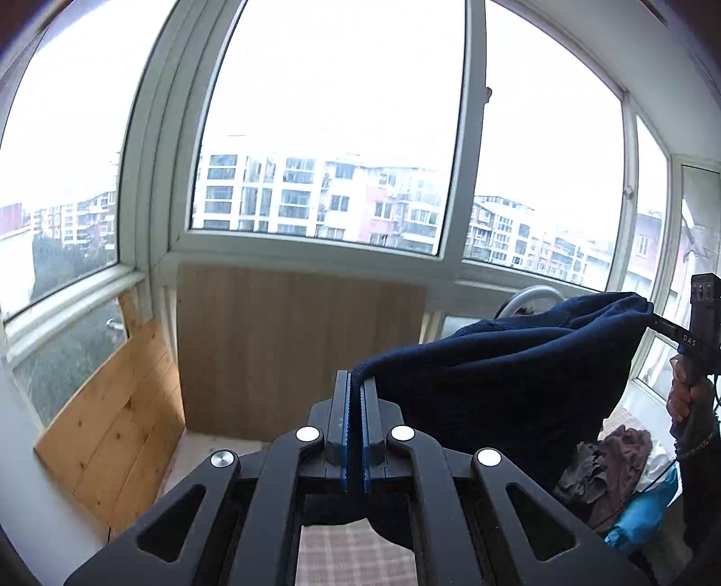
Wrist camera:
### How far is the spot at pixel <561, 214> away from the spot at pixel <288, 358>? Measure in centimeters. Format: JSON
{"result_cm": 93.2}

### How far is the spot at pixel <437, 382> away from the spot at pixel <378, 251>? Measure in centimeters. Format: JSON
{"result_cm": 47.9}

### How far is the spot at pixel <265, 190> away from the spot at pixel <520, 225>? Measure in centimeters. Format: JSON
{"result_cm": 69.9}

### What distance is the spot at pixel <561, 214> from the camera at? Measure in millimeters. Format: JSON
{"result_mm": 696}

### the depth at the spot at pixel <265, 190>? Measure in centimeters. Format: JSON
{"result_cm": 55.8}

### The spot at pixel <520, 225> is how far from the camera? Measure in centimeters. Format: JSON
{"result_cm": 69.0}

